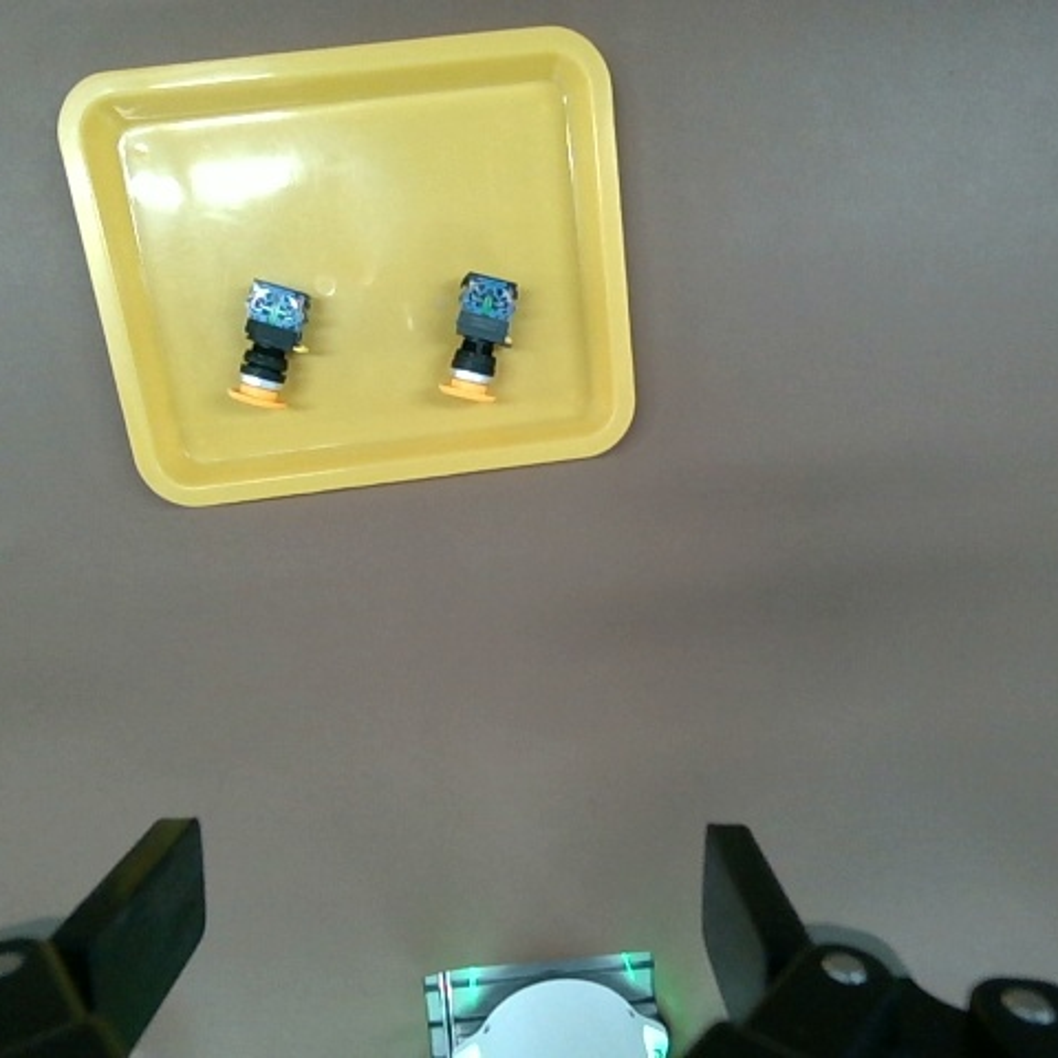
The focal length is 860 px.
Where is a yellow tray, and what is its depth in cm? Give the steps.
Pixel: (369, 175)
Edge pixels: (96, 295), (620, 239)
Size in pixels = sqrt((620 - 96)**2 + (295 - 239)**2) = 527 px
Actual size ~ 33.5 cm
Distance = focal length * actual size / size in pixels = 860 * 33.5 / 527 = 54.7 cm
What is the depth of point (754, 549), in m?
0.64
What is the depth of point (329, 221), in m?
0.56
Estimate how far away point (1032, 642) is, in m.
0.67
